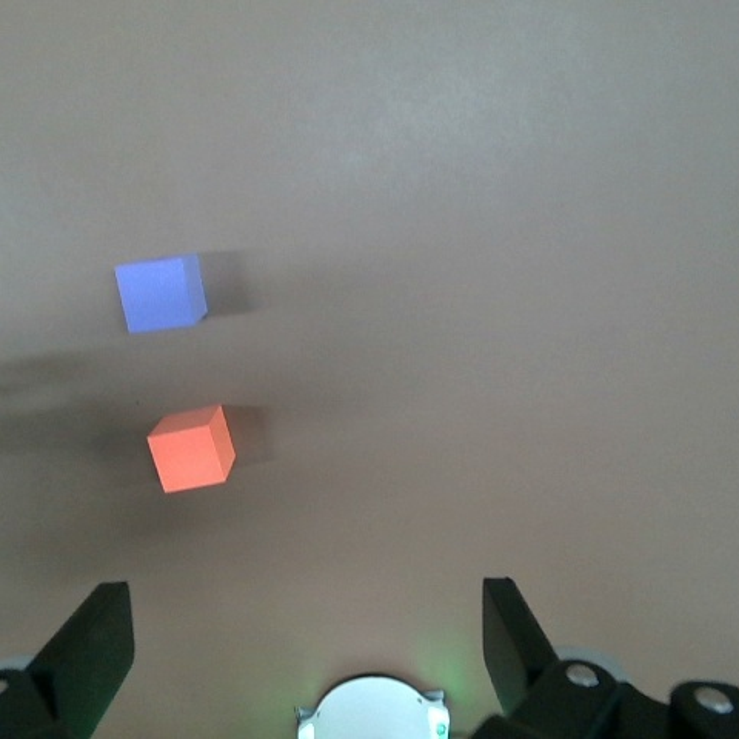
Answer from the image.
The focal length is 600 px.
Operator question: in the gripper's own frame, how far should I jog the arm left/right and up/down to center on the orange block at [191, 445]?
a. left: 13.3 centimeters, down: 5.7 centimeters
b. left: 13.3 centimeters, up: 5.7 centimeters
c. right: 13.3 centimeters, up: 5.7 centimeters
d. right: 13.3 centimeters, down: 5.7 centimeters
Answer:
a.
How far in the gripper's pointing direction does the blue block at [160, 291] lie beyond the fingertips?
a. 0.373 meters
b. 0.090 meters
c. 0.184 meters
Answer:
a.
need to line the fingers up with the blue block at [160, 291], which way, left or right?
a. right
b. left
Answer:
b.
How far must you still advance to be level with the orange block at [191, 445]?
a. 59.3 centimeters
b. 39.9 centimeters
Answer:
b.
